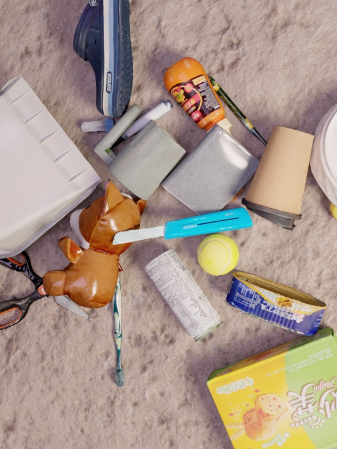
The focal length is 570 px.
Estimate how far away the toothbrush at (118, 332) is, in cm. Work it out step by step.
Edges: (116, 283), (119, 387)
Actual size parallel to the image plane ~ 17.4 cm
Size in pixels = sqrt((119 - 116)**2 + (387 - 283)**2) = 104 px
Depth = focal length * actual size / size in pixels = 570 * 17.4 / 104 = 95.4 cm
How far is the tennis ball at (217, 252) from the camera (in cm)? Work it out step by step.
Edges: (196, 253), (239, 253)
Actual size parallel to the image plane ~ 6.6 cm
Size in pixels = 239 - 196 = 43 px
Depth = focal length * actual size / size in pixels = 570 * 6.6 / 43 = 87.5 cm
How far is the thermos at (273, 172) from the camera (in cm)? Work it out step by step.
Edges: (304, 132), (267, 220)
Actual size parallel to the image plane ~ 14.2 cm
Size in pixels = sqrt((304 - 267)**2 + (220 - 132)**2) = 95 px
Depth = focal length * actual size / size in pixels = 570 * 14.2 / 95 = 85.2 cm
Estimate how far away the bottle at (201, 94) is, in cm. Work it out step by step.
Edges: (184, 57), (229, 132)
Actual size parallel to the image plane ~ 13.7 cm
Size in pixels = sqrt((229 - 184)**2 + (132 - 57)**2) = 87 px
Depth = focal length * actual size / size in pixels = 570 * 13.7 / 87 = 89.8 cm
